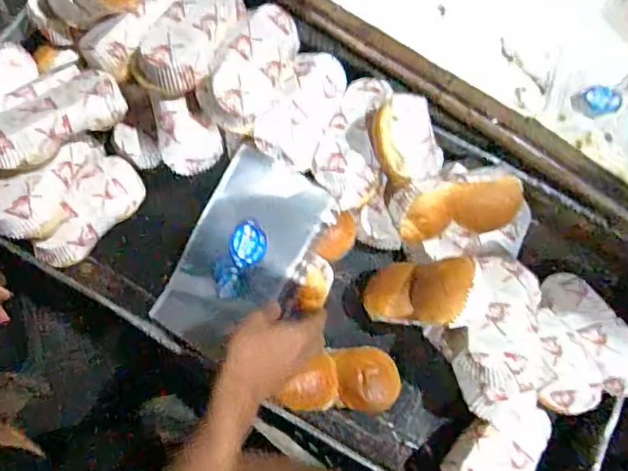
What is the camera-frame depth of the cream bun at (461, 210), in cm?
58.1
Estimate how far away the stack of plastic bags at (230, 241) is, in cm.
57.0
